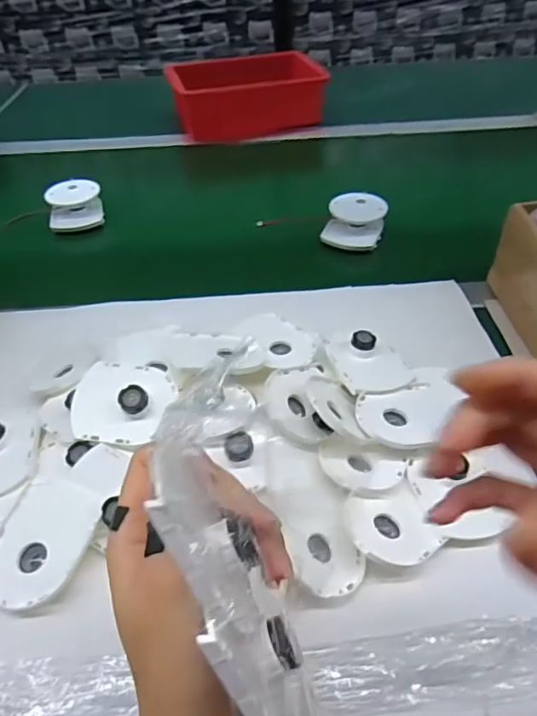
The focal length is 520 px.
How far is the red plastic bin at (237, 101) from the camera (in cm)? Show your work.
Opposite edges: (173, 95), (330, 76)
True size ≈ 26.2 cm
Size in the image = √((330 - 173)² + (95 - 76)²) = 158 px
Distance from the camera = focal length × true size / size in the image = 520 × 26.2 / 158 = 86.2 cm
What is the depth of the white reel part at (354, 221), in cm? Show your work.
Opposite edges: (321, 231), (382, 231)
True size ≈ 7.0 cm
Size in the image = 382 - 321 = 61 px
Distance from the camera = focal length × true size / size in the image = 520 × 7.0 / 61 = 59.7 cm
